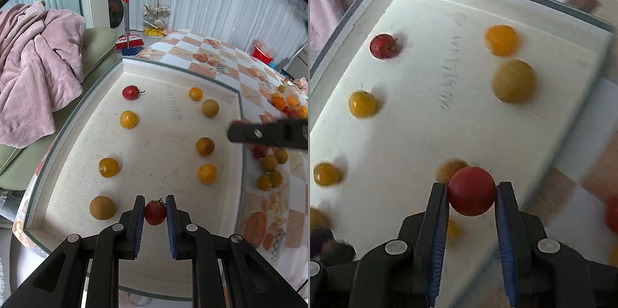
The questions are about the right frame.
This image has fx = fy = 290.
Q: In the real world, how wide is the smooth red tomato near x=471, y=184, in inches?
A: It measures about 0.7 in.
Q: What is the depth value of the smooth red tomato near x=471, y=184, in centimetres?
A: Looks like 11.1 cm.
